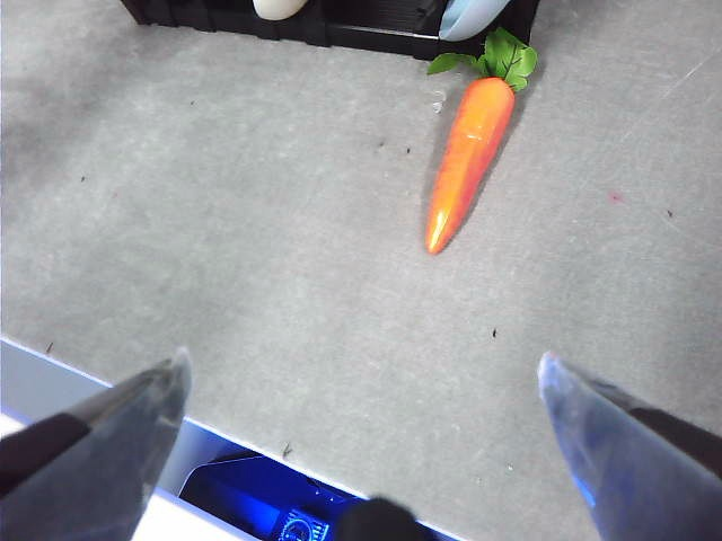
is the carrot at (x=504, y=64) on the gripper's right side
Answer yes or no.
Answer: Yes
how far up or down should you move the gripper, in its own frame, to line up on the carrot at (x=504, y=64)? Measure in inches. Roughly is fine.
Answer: 3 up
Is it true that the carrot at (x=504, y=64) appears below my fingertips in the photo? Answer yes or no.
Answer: No
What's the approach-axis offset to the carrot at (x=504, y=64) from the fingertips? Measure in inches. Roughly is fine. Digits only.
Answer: 12
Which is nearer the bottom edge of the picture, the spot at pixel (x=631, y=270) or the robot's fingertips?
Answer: The robot's fingertips
